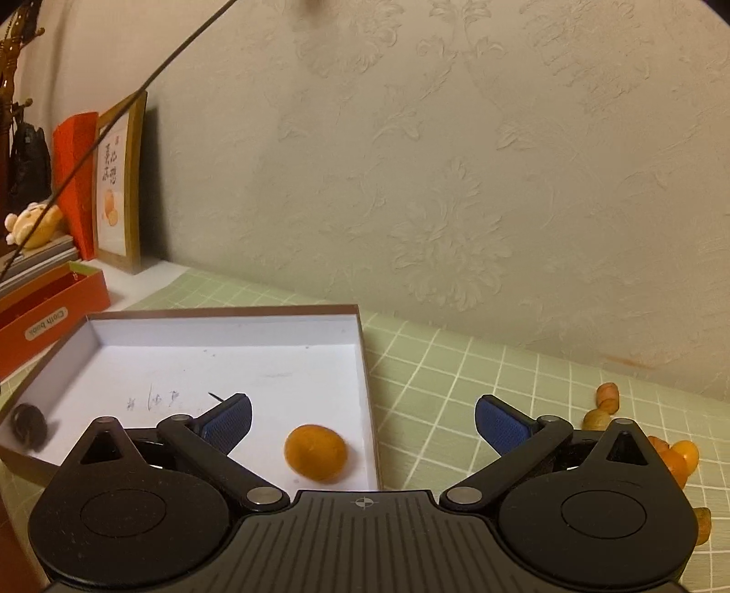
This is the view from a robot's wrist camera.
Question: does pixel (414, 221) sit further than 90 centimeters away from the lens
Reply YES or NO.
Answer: NO

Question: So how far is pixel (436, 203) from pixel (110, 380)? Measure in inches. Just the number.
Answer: 15.4

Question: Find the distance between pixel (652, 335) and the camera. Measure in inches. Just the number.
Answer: 11.0

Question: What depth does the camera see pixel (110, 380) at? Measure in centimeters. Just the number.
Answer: 27.8

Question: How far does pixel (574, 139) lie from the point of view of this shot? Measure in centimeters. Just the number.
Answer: 24.9

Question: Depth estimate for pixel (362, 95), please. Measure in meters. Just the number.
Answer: 0.323

